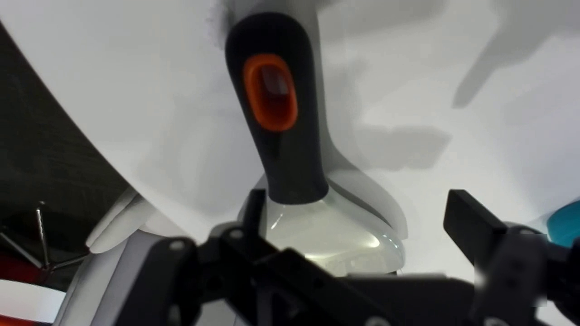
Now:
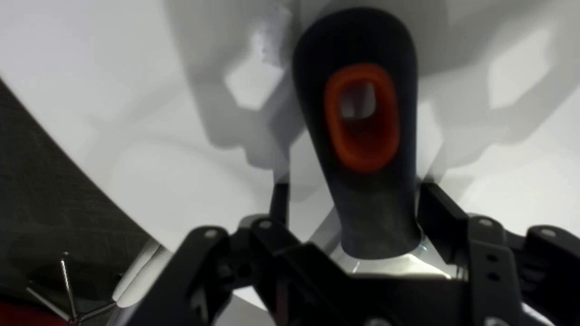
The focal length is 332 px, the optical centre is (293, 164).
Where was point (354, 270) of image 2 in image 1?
[275, 212]
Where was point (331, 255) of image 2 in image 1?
[265, 204]
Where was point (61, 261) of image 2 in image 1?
[37, 209]
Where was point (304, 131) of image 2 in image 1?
[242, 99]
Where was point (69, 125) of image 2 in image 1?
[56, 73]
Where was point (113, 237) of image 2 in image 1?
[91, 192]
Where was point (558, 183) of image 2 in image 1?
[442, 163]
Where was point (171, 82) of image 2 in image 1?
[139, 49]
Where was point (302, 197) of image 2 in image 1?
[243, 153]
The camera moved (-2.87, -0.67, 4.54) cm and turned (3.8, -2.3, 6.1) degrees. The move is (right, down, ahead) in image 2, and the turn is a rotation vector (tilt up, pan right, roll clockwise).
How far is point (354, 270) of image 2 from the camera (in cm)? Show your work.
Same point in image 1: (275, 212)
Lens distortion: small
Without the rotation = (275, 212) rotated by (-3.8, 2.3, -6.1) degrees = (295, 236)
Shift in x = 295 − 354 = -59 px
Pixels from centre = 295 − 293 = 2 px
Depth = (focal length × move right − pixels from centre × move ahead) / shift = (332 × (-2.87) − 2 × 4.54) / (-59) = (-952.84 − 9.08) / (-59) = -961.92 / (-59) = 16.3 cm
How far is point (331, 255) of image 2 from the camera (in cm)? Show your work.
Same point in image 1: (265, 204)
Lens distortion: small
Without the rotation = (265, 204) rotated by (-3.8, 2.3, -6.1) degrees = (284, 228)
Shift in x = 284 − 331 = -47 px
Pixels from centre = 284 − 293 = -9 px
Depth = (focal length × move right − pixels from centre × move ahead) / shift = (332 × (-2.87) − (-9) × 4.54) / (-47) = (-952.84 − (-40.86)) / (-47) = -911.98 / (-47) = 19.4 cm
